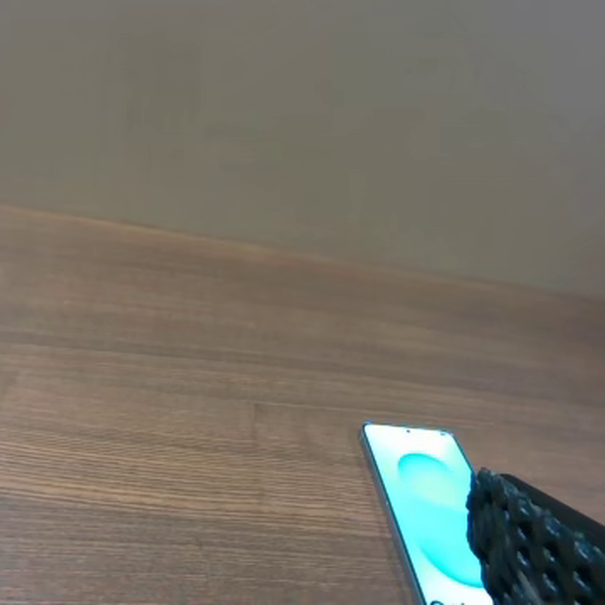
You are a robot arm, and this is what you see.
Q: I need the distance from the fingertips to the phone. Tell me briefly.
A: About 303 mm.
